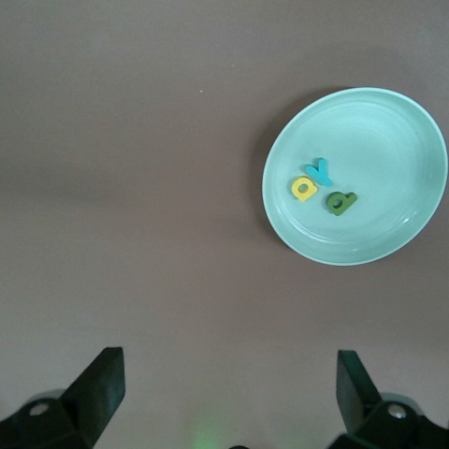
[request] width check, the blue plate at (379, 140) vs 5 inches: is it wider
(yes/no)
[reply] yes
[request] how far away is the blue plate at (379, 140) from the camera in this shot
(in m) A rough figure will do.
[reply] around 0.39 meters
